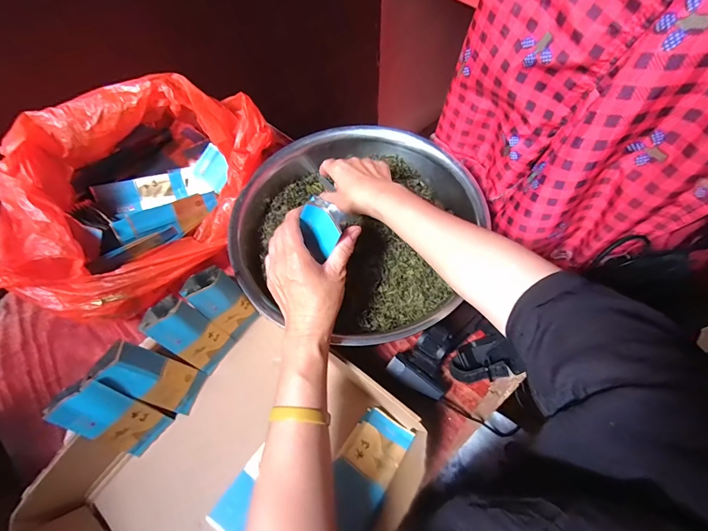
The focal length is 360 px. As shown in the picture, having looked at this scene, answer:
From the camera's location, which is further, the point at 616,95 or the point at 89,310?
the point at 89,310

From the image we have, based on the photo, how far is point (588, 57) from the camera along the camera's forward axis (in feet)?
1.049

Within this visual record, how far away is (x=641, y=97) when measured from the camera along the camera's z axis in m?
0.280

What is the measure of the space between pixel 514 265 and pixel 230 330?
357mm

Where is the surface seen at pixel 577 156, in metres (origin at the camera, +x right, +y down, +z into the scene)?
(0.209, -0.101, 0.334)

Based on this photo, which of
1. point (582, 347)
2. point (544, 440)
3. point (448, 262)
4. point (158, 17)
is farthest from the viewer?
point (158, 17)

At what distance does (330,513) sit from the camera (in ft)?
1.003

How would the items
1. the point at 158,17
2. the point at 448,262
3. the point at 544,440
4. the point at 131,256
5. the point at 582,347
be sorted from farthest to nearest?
the point at 158,17 > the point at 131,256 > the point at 448,262 > the point at 544,440 > the point at 582,347

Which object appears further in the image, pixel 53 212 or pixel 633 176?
pixel 53 212

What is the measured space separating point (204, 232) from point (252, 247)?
0.311 feet

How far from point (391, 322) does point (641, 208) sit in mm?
282

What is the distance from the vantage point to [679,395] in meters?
0.214

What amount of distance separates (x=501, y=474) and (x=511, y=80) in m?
0.445

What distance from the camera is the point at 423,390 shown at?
0.434 meters

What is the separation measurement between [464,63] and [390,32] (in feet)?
3.016

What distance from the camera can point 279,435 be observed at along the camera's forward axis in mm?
320

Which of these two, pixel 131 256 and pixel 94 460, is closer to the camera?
pixel 94 460

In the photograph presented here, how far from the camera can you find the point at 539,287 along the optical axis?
0.316 m

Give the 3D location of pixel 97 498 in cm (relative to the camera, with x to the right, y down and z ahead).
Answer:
(-30.1, 27.3, 41.9)

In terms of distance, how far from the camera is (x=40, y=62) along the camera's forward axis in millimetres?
553

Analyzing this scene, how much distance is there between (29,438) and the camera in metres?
0.464

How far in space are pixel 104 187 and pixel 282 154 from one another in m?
0.269

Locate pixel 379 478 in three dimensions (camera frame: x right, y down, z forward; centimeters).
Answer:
(2.8, 23.6, 39.5)
